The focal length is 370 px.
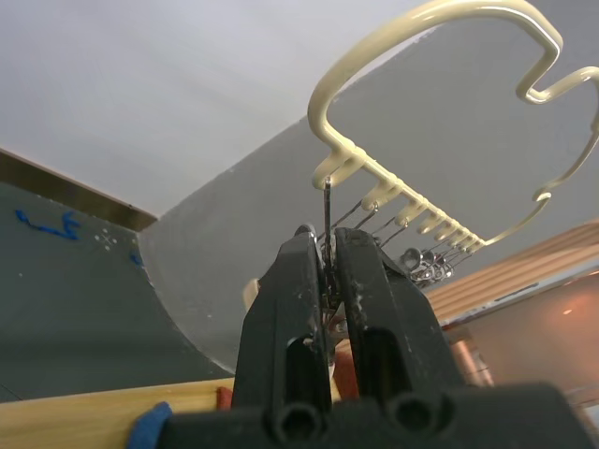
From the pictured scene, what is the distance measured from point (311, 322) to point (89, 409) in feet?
0.854

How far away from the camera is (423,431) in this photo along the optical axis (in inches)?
1.89

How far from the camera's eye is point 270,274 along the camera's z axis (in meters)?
0.081

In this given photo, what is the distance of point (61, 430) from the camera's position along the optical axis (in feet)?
0.757

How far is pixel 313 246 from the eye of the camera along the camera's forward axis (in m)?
0.094

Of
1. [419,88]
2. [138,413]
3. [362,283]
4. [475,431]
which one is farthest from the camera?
[419,88]

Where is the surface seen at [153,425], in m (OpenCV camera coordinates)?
(-0.113, 0.150, 0.276)

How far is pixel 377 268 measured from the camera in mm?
76

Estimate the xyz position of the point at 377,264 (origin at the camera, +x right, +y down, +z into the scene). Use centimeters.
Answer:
(1.5, 0.8, 7.7)

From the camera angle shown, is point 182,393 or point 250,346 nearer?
point 250,346

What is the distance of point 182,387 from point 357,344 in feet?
1.027

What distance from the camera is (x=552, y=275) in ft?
1.726

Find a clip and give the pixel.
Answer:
(326, 246)

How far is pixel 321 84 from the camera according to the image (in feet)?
0.362

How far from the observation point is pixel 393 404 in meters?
0.051

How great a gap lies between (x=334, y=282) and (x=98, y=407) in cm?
24.9

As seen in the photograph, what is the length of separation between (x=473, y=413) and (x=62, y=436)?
27.4 cm

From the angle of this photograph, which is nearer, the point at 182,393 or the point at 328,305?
the point at 328,305
